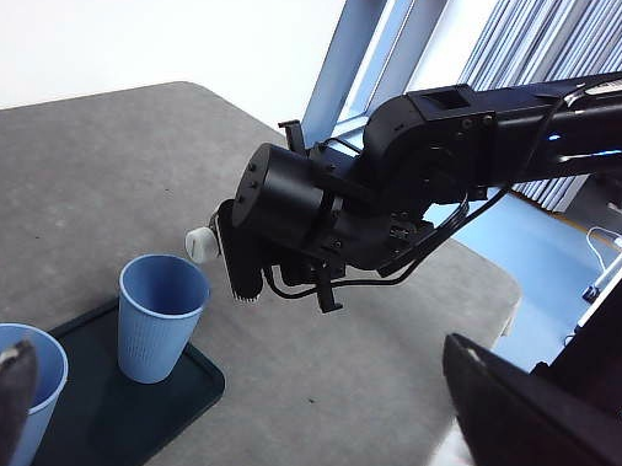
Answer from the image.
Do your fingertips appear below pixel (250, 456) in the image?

no

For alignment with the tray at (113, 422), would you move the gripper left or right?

left

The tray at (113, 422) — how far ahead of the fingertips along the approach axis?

around 31.1 centimeters

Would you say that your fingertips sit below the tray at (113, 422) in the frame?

no

